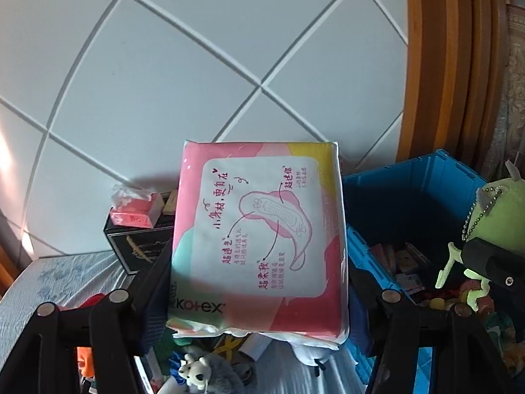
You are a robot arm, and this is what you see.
For this image, determine the depth of the pink tissue pack at <135, 207>. Use m.
About 0.59 meters from the camera.
Which object, the pink Kotex pad pack at <260, 242> or the black box, has more distance to the camera?
The black box, by depth.
Would a 0.033 meters slot accommodate the pink Kotex pad pack at <260, 242> widthwise? Return a boolean.
False
Which is further into the scene, the blue crate or the grey plush animal?
The blue crate is more distant.
